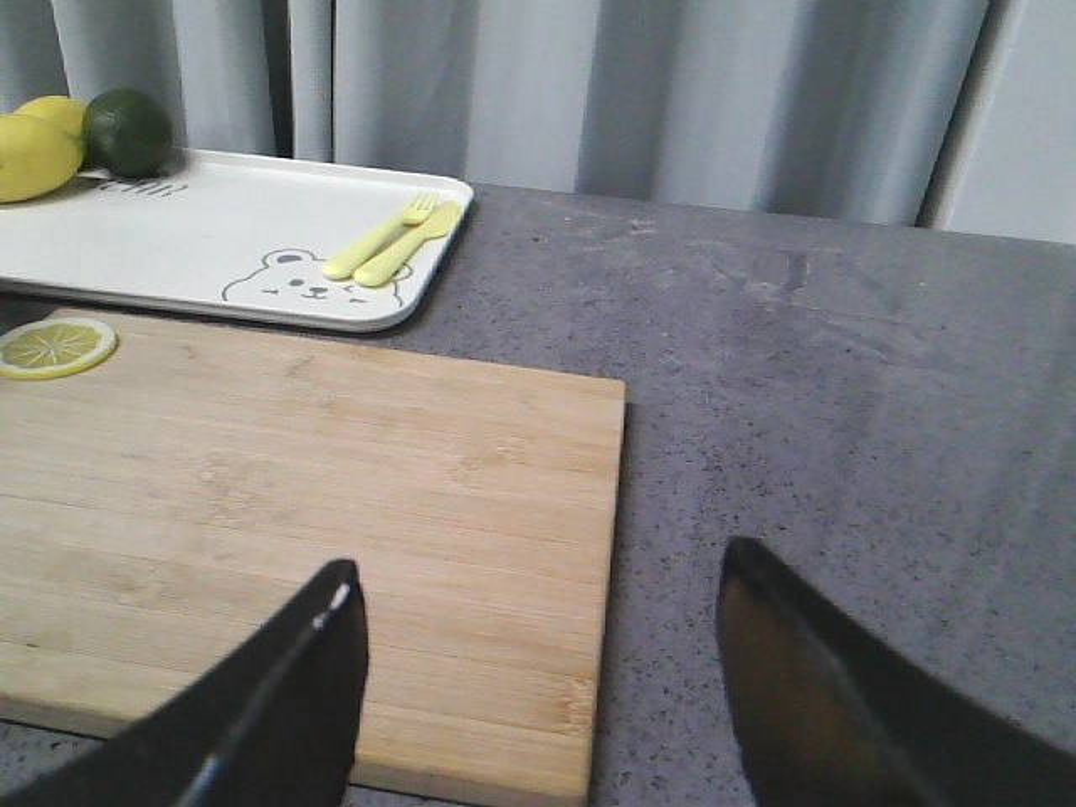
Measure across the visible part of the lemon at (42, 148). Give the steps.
Real span ≈ 5.3 cm
Edges: (42, 120), (42, 194)
Apparent span = 194 - 120 = 74 px
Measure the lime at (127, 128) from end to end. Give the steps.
Real span ≈ 6.7 cm
Edges: (127, 88), (127, 175)
Apparent span = 175 - 88 = 87 px
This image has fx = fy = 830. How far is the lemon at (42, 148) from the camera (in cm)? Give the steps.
Distance from the camera = focal length * real span / apparent span = 830 * 5.3 / 74 = 59.4 cm
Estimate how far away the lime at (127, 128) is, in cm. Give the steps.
Distance from the camera = focal length * real span / apparent span = 830 * 6.7 / 87 = 63.9 cm
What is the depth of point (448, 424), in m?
0.400
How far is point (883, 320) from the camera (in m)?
0.564
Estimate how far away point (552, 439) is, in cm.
39.5
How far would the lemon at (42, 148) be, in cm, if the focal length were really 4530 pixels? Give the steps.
Distance from the camera = focal length * real span / apparent span = 4530 * 5.3 / 74 = 324.4 cm
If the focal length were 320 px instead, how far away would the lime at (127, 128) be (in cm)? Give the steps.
Distance from the camera = focal length * real span / apparent span = 320 * 6.7 / 87 = 24.6 cm
